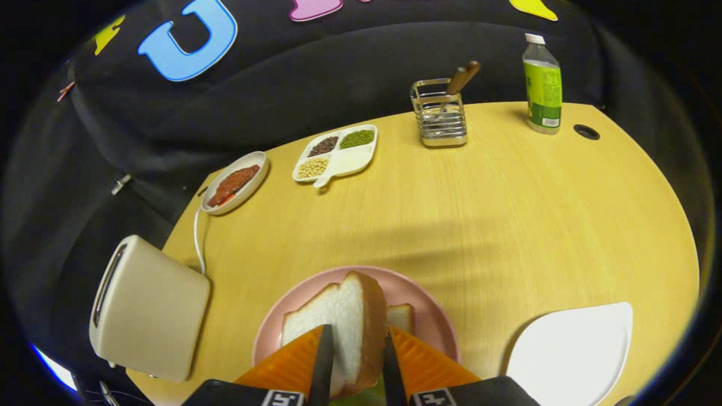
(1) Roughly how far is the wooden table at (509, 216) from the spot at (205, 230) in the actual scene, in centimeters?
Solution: about 57.6 centimeters
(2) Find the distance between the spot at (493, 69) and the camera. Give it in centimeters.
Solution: about 44.2 centimeters
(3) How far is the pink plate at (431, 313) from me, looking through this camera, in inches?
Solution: about 7.1 inches
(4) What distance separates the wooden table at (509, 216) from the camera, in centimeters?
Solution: about 24.7 centimeters
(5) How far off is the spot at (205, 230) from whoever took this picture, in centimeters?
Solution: about 47.7 centimeters
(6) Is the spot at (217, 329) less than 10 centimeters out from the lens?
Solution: no
